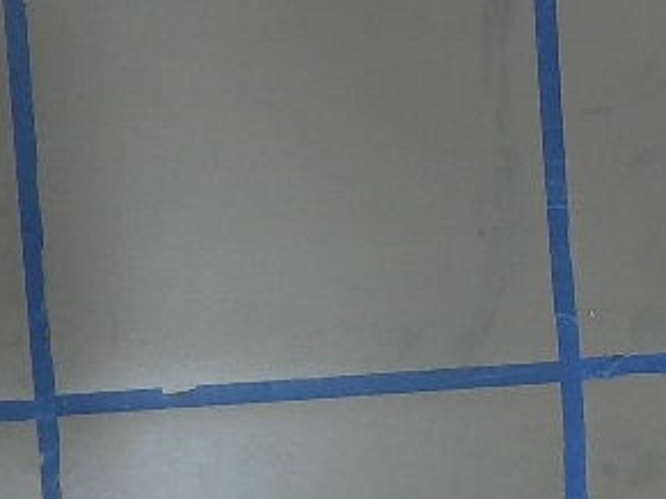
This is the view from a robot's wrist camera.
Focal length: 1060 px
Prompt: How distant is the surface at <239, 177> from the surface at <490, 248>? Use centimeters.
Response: 12.0 cm

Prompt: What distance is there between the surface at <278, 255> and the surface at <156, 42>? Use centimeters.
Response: 11.2 cm

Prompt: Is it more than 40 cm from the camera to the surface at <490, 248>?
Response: yes

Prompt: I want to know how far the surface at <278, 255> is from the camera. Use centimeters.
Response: 50.0 cm

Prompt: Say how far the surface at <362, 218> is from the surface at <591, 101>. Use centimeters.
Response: 11.8 cm

